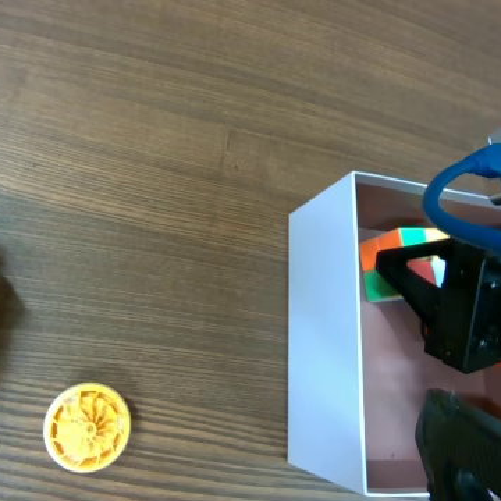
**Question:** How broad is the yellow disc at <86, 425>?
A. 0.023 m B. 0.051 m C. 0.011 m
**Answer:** B

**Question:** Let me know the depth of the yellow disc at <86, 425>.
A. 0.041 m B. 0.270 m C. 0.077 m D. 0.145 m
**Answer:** B

